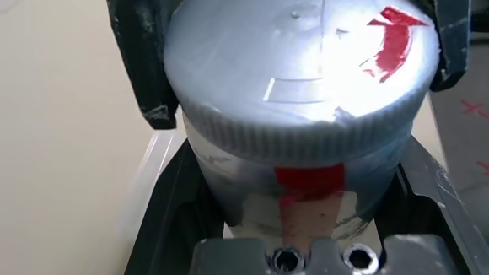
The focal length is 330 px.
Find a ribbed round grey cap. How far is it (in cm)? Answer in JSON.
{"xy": [300, 59], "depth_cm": 6.4}
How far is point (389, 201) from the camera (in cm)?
8.9
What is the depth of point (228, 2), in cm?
7.5
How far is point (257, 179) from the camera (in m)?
0.068
